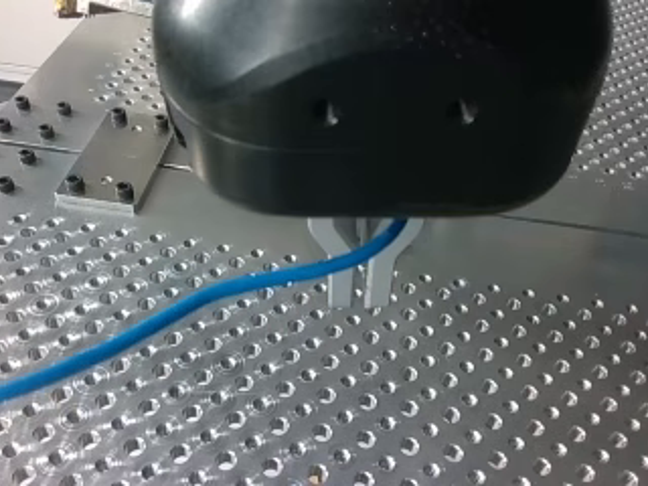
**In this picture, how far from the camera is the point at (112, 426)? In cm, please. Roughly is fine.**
27 cm

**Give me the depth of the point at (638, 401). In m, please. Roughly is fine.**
0.31 m

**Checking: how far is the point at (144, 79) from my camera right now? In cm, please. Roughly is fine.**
49 cm

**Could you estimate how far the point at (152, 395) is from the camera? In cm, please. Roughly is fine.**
28 cm

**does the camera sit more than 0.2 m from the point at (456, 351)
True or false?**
true

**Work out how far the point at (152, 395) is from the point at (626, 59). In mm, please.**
551 mm

